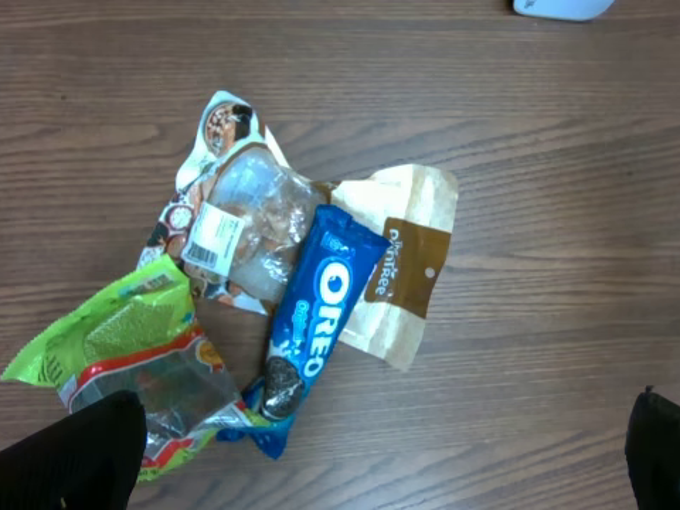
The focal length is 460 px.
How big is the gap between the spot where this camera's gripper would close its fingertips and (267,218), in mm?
255

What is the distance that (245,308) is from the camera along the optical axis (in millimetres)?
373

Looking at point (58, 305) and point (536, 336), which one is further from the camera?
point (536, 336)

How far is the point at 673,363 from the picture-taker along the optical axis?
0.40m

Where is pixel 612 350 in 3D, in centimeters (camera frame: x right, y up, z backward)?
(25.0, -8.8, -39.9)

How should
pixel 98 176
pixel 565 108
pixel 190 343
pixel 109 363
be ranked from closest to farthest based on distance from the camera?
pixel 109 363, pixel 190 343, pixel 98 176, pixel 565 108

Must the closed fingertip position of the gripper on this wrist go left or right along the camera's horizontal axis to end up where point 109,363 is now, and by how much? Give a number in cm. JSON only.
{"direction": "left", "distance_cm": 15.6}

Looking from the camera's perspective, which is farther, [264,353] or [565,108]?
[565,108]

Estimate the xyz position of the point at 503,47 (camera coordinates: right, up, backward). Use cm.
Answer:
(14.9, 18.9, -40.7)

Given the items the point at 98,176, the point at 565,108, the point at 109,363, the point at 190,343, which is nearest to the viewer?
the point at 109,363

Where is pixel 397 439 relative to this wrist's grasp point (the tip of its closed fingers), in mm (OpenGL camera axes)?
(41, -122, -288)

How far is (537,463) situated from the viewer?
1.277ft

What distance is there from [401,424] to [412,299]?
0.368 ft

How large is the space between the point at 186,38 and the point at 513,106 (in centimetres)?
28.7

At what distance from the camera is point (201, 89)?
1.270ft

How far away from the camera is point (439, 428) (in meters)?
0.39

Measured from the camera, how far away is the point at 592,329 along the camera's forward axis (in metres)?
0.40

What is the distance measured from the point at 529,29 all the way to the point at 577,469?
0.40 m

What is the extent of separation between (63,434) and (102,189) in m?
0.34

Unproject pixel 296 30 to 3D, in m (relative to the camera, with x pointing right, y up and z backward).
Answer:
(-0.036, 0.191, -0.395)

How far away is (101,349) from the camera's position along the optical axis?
1.022 feet

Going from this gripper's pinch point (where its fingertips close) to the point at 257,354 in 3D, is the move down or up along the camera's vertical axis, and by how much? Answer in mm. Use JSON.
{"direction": "down", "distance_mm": 47}

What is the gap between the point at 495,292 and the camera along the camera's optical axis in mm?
395

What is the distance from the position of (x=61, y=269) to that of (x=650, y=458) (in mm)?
401

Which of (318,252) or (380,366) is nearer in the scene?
(318,252)

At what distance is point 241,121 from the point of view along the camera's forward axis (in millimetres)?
337

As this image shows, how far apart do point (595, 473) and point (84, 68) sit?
21.80 inches
